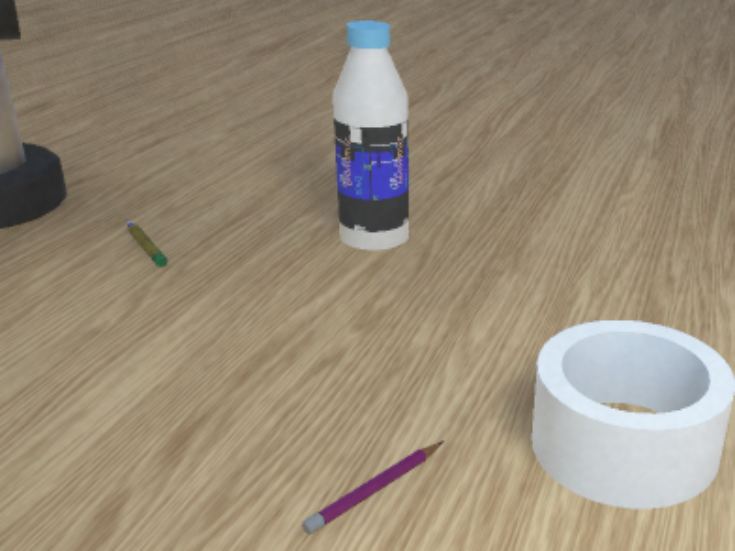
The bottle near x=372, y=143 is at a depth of 63.0 centimeters.
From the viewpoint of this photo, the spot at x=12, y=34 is 69.3 centimeters away.
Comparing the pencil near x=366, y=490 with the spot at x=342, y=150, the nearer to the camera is the pencil near x=366, y=490.
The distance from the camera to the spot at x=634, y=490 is 39.7 centimeters.
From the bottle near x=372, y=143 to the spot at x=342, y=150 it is 2.6 centimeters.
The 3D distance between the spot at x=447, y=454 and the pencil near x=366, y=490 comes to 5.2 centimeters.
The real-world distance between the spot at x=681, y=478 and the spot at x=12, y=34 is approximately 57.1 centimeters.
